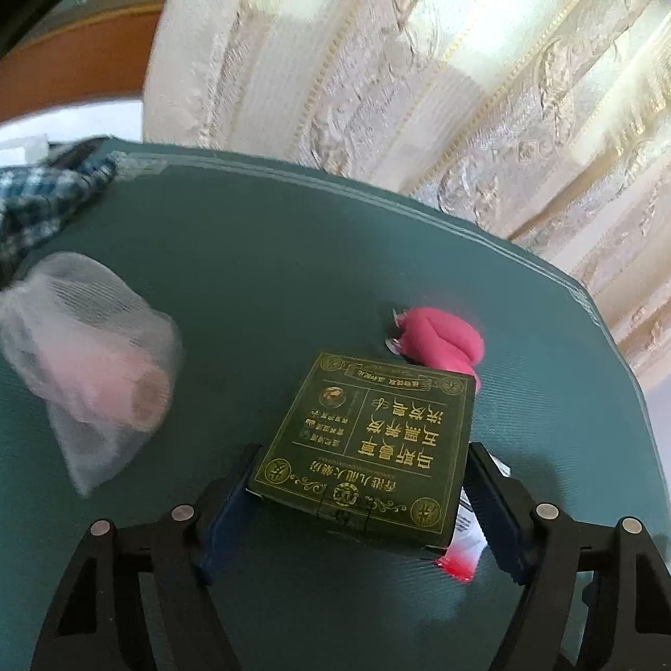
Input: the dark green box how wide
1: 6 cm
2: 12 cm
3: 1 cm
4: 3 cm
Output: 1: 6 cm
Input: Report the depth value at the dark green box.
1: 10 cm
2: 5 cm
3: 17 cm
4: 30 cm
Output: 1: 10 cm
